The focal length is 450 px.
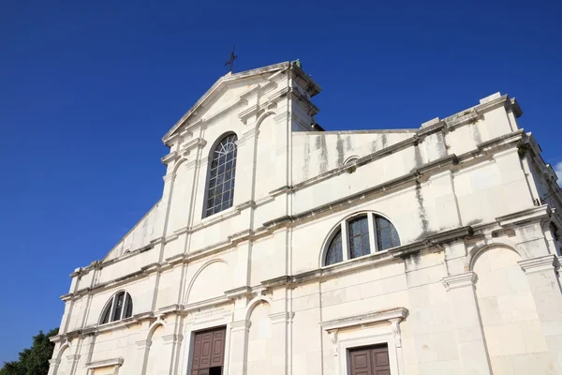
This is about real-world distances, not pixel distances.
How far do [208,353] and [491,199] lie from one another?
31.5ft

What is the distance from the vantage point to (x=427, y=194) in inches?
448

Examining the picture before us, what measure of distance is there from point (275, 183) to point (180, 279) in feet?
16.4

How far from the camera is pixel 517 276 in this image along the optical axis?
9.26 m

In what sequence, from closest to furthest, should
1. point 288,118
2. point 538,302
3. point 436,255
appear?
1. point 538,302
2. point 436,255
3. point 288,118

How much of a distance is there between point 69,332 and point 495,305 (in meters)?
17.3

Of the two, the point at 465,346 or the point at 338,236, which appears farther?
the point at 338,236

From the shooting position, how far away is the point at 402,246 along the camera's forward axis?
35.7ft

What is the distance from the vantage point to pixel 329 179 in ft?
45.1

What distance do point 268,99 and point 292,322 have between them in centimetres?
849

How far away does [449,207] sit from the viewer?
10.7 metres

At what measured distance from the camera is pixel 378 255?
11.3 m

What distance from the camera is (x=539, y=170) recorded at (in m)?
11.5

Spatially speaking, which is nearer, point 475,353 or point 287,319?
point 475,353

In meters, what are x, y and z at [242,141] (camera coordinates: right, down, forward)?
(-1.50, -1.79, 17.47)

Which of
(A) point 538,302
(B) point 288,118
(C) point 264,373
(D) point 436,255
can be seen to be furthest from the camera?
(B) point 288,118

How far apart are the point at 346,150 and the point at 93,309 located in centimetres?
1352

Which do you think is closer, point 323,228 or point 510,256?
point 510,256

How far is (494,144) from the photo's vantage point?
10547mm

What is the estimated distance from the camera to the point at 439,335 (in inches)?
383

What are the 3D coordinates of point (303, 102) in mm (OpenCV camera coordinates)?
(826, -3180, 16969)

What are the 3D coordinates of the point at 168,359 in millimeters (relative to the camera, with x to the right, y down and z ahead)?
(-3716, 5658, 14891)

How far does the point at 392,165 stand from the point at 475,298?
4.29 metres
